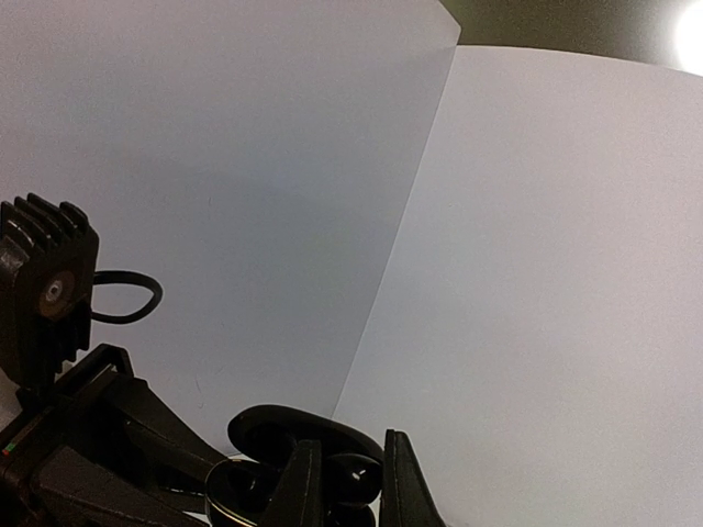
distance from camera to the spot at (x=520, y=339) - 22.4 inches
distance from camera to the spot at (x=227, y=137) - 18.0 inches
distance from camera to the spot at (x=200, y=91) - 16.1 inches
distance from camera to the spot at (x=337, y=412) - 32.3 inches
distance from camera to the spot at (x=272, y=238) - 22.1 inches
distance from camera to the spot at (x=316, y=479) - 2.9 inches
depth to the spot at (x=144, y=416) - 4.7 inches
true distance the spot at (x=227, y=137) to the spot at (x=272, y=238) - 6.7 inches
